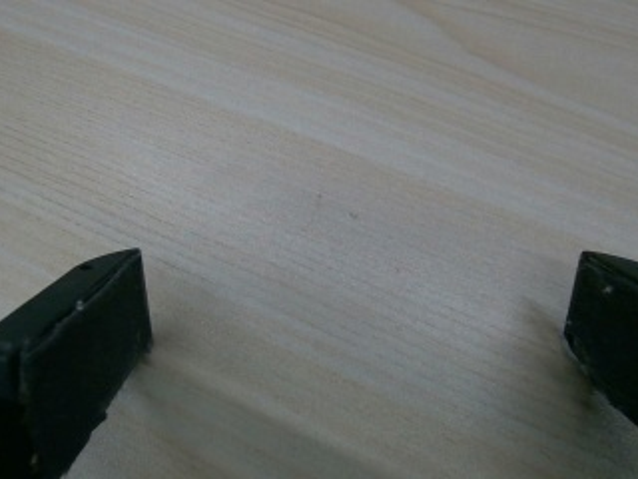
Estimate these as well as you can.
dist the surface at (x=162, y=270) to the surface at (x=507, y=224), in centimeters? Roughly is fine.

9

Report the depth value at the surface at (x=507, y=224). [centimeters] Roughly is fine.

12

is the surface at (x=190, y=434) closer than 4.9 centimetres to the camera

no

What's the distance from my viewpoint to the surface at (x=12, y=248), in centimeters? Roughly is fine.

11

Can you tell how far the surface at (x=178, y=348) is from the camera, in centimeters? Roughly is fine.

10

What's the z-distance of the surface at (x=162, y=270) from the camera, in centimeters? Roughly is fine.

11

